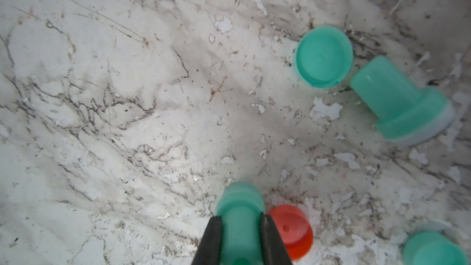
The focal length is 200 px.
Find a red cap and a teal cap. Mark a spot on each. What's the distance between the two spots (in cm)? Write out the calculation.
Red cap: pixel (292, 223), depth ≈ 11.1 cm
Teal cap: pixel (323, 54), depth ≈ 9.9 cm
Difference across the image ≈ 8.5 cm
Depth difference = 11.1 − 9.9 = 1.2 cm
Distance = √(difference across the image² + depth difference²) = √(8.5² + 1.2²) = 8.6 cm
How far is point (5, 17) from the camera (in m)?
0.115
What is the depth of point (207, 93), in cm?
11.0
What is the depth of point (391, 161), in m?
0.105
